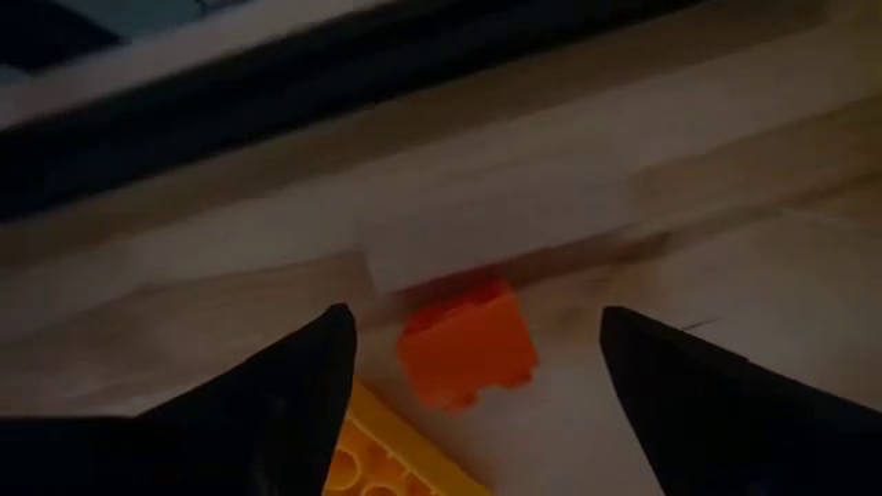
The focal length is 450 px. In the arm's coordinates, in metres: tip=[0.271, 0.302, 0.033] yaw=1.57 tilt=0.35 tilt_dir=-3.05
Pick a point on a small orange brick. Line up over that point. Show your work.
Small orange brick: pixel (469, 346)
Where the gripper would land: (485, 329)
Offset right in the picture ≈ -0.004 m
Offset up in the picture ≈ -0.005 m
Picture right, in the arm's axes = (cos(yaw), sin(yaw)) = (cos(1.57), sin(1.57)) = (0.001, 1.000)
Picture up, in the arm's axes = (-sin(yaw), cos(yaw)) = (-1.000, 0.001)
Move = offset right × picture right + offset up × picture up = -0.004 × (0.001, 1.000) + (-0.005) × (-1.000, 0.001) = (0.005, -0.004) m
Target = tip + move = (0.271, 0.302) + (0.005, -0.004) = (0.276, 0.298) m
Length of the move = √(0.005² + (-0.004)²) = 0.006 m
Lined up before moving (within 0.02 m)? 0.006 < 0.02, so yes
